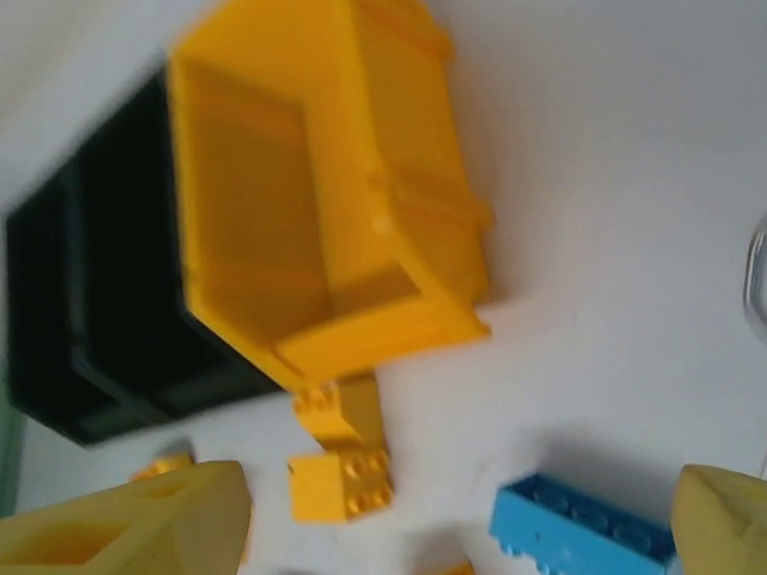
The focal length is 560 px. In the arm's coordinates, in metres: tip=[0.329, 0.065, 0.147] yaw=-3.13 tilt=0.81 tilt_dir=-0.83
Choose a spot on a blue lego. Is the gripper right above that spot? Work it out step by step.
Blue lego: at (619, 557)
Spot straight below the gripper: (671, 413)
Error right in the picture ≈ -0.012 m
Error up in the picture ≈ -0.045 m
Picture right, in the arm's axes = (cos(yaw), sin(yaw)) = (cos(-3.13), sin(-3.13)) = (-1.000, -0.012)
Picture up, in the arm's axes = (-sin(yaw), cos(yaw)) = (0.012, -1.000)
Move = error right × picture right + error up × picture up = -0.012 × (-1.000, -0.012) + (-0.045) × (0.012, -1.000) = (0.011, 0.045) m
Target = tip + move = (0.329, 0.065) + (0.011, 0.045) = (0.340, 0.110) m
Distance to move = √(0.011² + 0.045²) = 0.046 m
Lined up (within 0.02 m)? 0.046 ≥ 0.02, so no
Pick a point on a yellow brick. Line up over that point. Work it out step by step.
Yellow brick: at (344, 482)
Spot straight below the gripper: (671, 413)
Error right in the picture ≈ -0.140 m
Error up in the picture ≈ -0.039 m
Picture right, in the arm's axes = (cos(yaw), sin(yaw)) = (cos(-3.13), sin(-3.13)) = (-1.000, -0.012)
Picture up, in the arm's axes = (-sin(yaw), cos(yaw)) = (0.012, -1.000)
Move = error right × picture right + error up × picture up = -0.140 × (-1.000, -0.012) + (-0.039) × (0.012, -1.000) = (0.140, 0.041) m
Target = tip + move = (0.329, 0.065) + (0.140, 0.041) = (0.469, 0.106) m
Distance to move = √(0.140² + 0.041²) = 0.146 m
Lined up to begin with (within 0.02 m)? 0.146 ≥ 0.02, so no
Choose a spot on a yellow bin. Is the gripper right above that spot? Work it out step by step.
Yellow bin: at (334, 219)
Spot straight below the gripper: (671, 413)
Error right in the picture ≈ -0.176 m
Error up in the picture ≈ 0.093 m
Picture right, in the arm's axes = (cos(yaw), sin(yaw)) = (cos(-3.13), sin(-3.13)) = (-1.000, -0.012)
Picture up, in the arm's axes = (-sin(yaw), cos(yaw)) = (0.012, -1.000)
Move = error right × picture right + error up × picture up = -0.176 × (-1.000, -0.012) + 0.093 × (0.012, -1.000) = (0.177, -0.091) m
Target = tip + move = (0.329, 0.065) + (0.177, -0.091) = (0.506, -0.026) m
Distance to move = √(0.177² + (-0.091)²) = 0.199 m
Lined up (within 0.02 m)? 0.199 ≥ 0.02, so no
